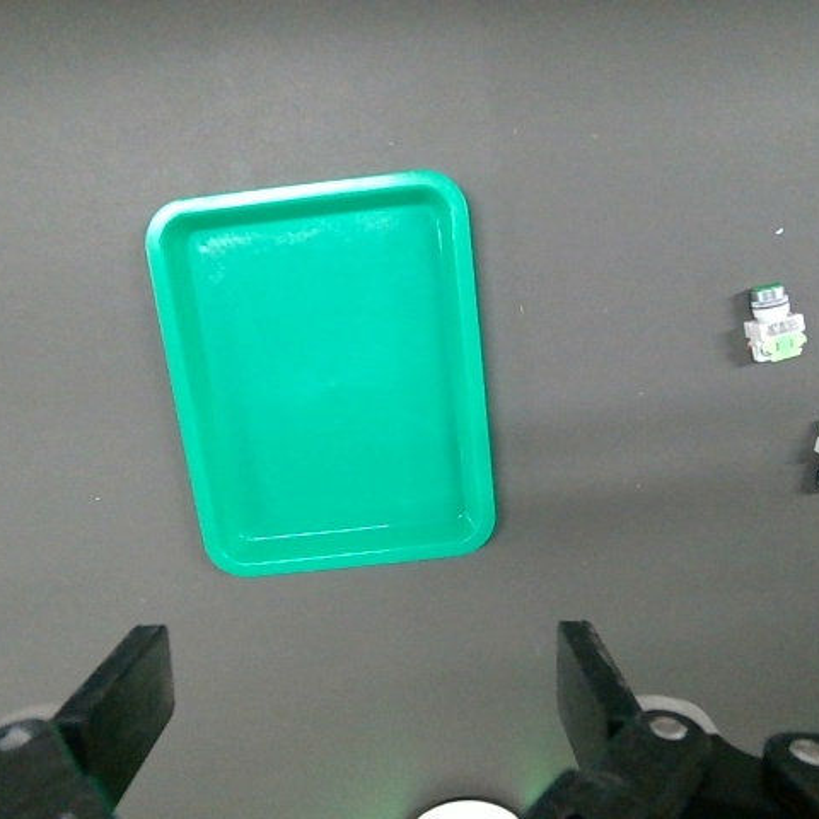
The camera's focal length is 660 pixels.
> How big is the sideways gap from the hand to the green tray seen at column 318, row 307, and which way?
Left: 6.8 cm.
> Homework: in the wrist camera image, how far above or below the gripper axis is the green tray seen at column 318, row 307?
Up: 12.0 cm.
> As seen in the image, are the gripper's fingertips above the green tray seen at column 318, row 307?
No.
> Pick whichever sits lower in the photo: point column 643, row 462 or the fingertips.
The fingertips.
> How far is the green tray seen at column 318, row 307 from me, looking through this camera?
57.5 cm.
